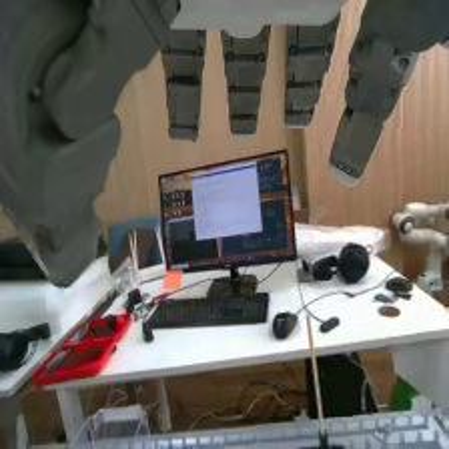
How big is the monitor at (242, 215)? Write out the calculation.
Actual size ≈ 51.8 cm
Edges: (163, 223), (291, 211)
Apparent size = sqrt((291 - 163)^2 + (223 - 211)^2) = 129 px
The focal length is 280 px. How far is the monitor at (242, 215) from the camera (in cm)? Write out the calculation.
Distance = focal length * actual size / apparent size = 280 * 51.8 / 129 = 112.4 cm
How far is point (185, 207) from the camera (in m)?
1.12
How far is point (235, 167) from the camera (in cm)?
107.1
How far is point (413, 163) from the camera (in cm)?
237.0
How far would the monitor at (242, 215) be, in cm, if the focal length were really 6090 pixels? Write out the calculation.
Distance = focal length * actual size / apparent size = 6090 * 51.8 / 129 = 2445.4 cm
